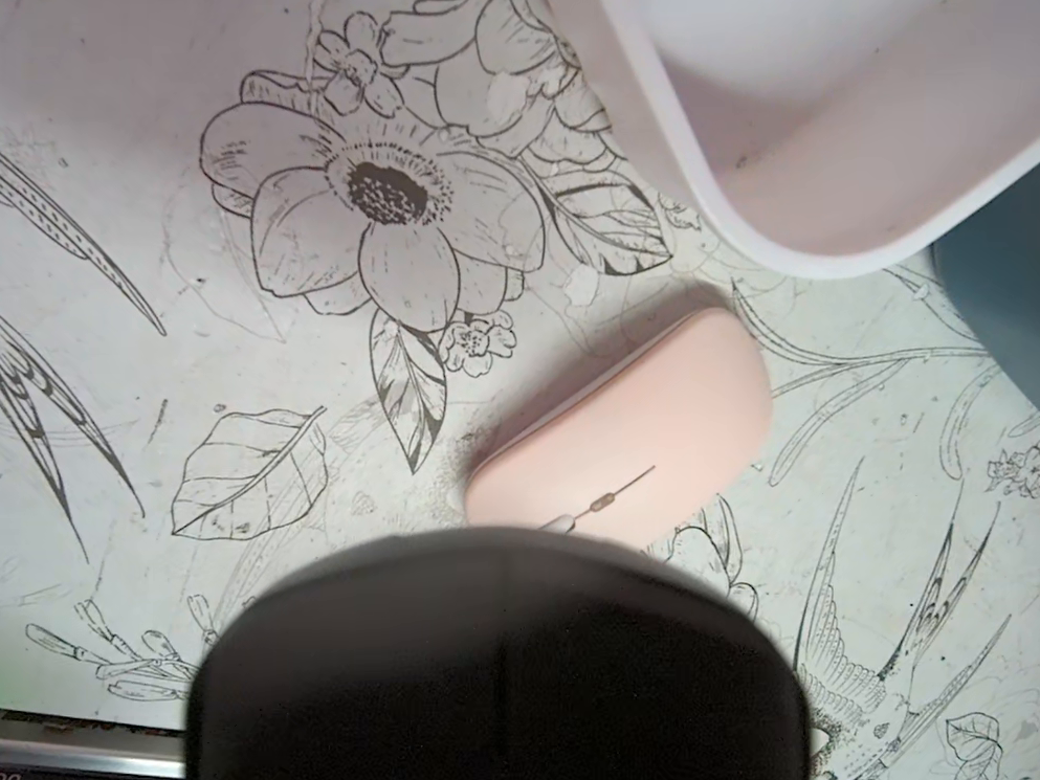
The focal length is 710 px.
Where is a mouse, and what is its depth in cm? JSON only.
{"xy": [660, 432], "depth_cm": 22.3}
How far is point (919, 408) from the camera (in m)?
0.272
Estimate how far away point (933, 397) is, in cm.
27.2
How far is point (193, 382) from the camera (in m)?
0.208
